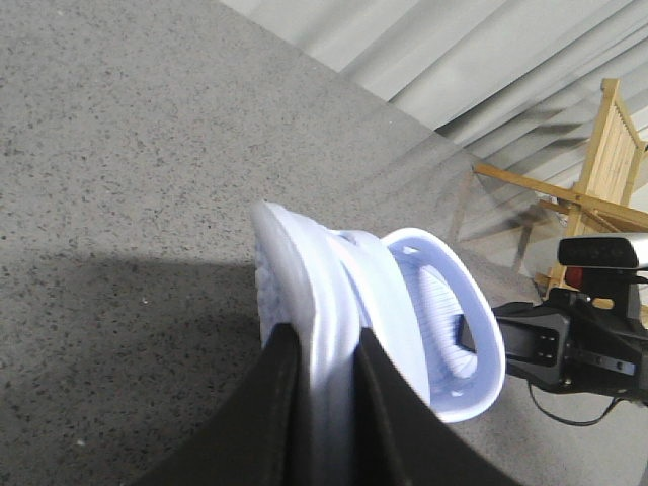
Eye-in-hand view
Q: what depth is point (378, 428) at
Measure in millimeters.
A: I'd estimate 75mm.
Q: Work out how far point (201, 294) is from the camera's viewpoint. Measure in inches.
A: It's about 11.9in away.
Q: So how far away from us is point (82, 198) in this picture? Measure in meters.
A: It's 0.270m away.
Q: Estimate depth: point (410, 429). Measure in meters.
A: That's 0.074m.
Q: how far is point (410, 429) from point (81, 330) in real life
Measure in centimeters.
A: They're about 20.5cm apart.
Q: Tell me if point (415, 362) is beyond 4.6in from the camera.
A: yes
